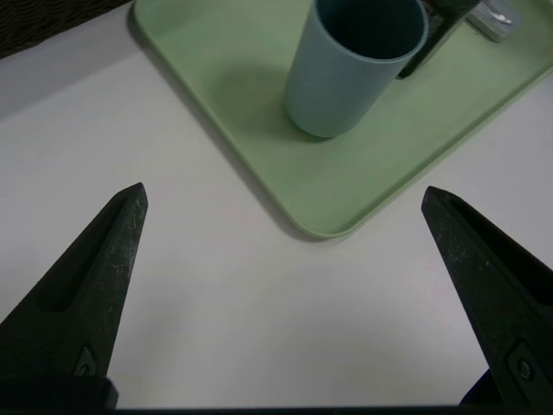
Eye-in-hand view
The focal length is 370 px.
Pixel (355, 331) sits 27 centimeters from the camera.
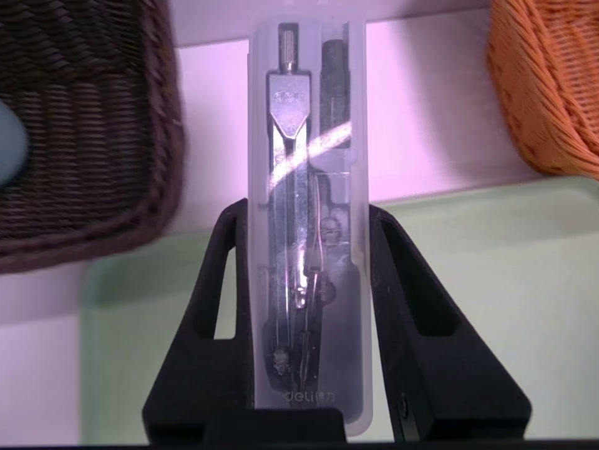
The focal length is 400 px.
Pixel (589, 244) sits 29 centimeters from the camera.
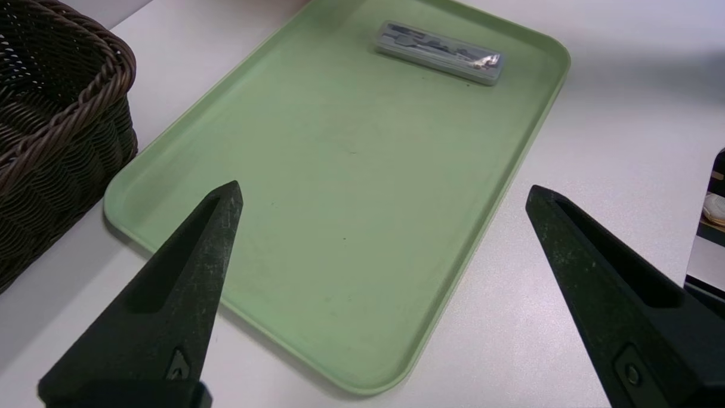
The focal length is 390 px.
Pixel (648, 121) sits 35 centimeters from the camera.
